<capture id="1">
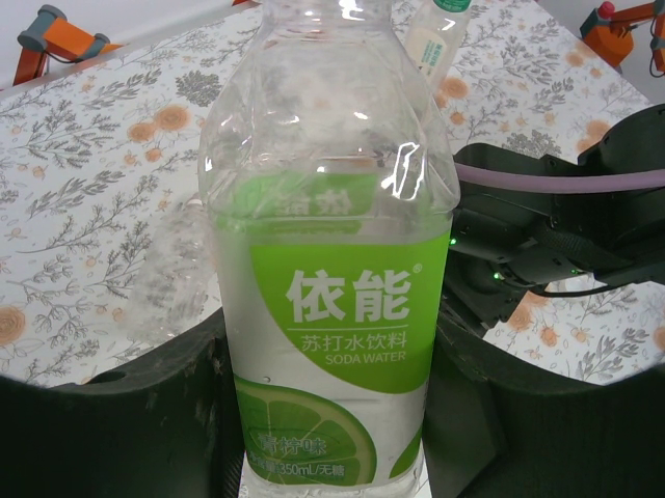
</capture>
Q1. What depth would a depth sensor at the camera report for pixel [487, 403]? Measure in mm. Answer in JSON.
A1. {"result_mm": 72}

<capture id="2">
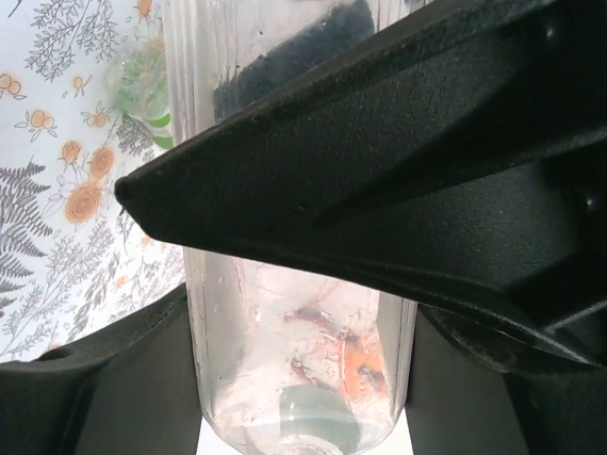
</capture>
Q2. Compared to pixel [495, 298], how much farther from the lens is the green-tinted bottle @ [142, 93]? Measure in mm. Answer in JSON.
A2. {"result_mm": 289}

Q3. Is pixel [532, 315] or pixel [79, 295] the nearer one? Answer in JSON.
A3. {"result": "pixel [532, 315]"}

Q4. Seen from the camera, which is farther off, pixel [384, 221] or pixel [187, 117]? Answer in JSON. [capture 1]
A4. {"result": "pixel [187, 117]"}

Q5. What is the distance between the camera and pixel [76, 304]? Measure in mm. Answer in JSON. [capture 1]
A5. {"result_mm": 410}

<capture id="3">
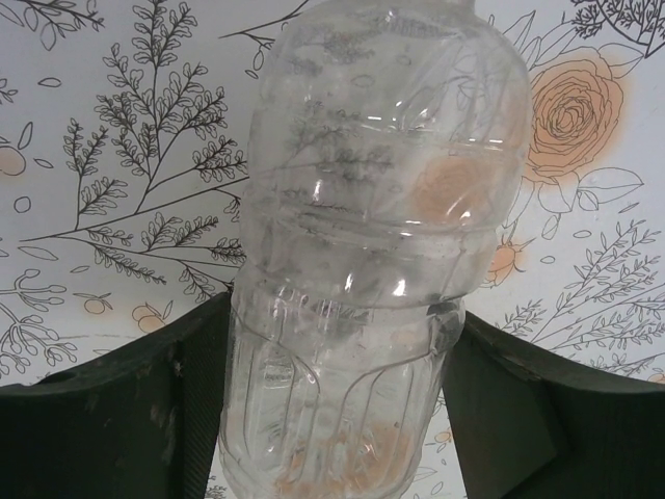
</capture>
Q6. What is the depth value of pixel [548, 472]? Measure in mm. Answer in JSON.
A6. {"result_mm": 68}

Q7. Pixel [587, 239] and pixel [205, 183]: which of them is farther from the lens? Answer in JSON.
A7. {"result": "pixel [587, 239]"}

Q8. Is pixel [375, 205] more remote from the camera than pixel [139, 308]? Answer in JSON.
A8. {"result": false}

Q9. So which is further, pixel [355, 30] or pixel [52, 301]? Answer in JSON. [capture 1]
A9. {"result": "pixel [52, 301]"}

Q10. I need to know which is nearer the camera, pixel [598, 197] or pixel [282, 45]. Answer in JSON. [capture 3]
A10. {"result": "pixel [282, 45]"}

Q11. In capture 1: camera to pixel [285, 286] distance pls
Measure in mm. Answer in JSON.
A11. {"result_mm": 84}

